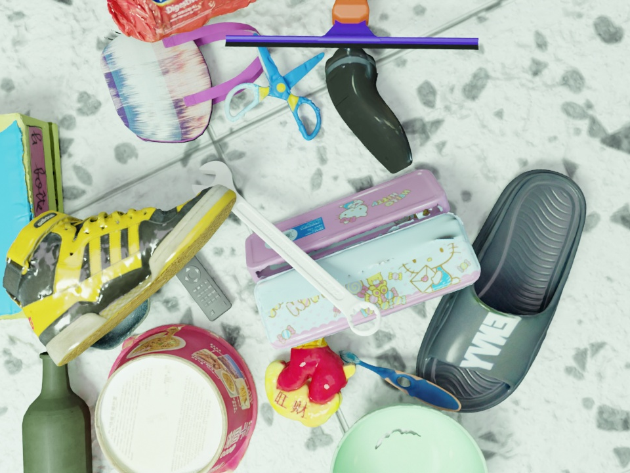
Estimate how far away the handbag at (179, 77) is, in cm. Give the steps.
Opposite edges: (101, 67), (262, 69)
True size parallel to the image plane ≈ 17.4 cm
Size in pixels = √((262 - 101)² + (69 - 67)²) = 161 px
Focal length ≈ 600 px
Depth = focal length · true size / size in pixels = 600 · 17.4 / 161 = 64.8 cm
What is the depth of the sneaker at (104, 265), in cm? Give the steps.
Opposite edges: (47, 353), (232, 192)
True size parallel to the image plane ≈ 24.1 cm
Size in pixels = √((232 - 47)² + (353 - 192)²) = 245 px
Depth = focal length · true size / size in pixels = 600 · 24.1 / 245 = 59.0 cm
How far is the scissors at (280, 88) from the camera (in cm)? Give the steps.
Opposite edges: (224, 109), (319, 109)
True size parallel to the image plane ≈ 10.1 cm
Size in pixels = 319 - 224 = 95 px
Depth = focal length · true size / size in pixels = 600 · 10.1 / 95 = 63.8 cm
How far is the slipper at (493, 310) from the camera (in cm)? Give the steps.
Opposite edges: (569, 177), (452, 393)
True size parallel to the image plane ≈ 24.3 cm
Size in pixels = √((569 - 452)² + (393 - 177)²) = 246 px
Depth = focal length · true size / size in pixels = 600 · 24.3 / 246 = 59.3 cm
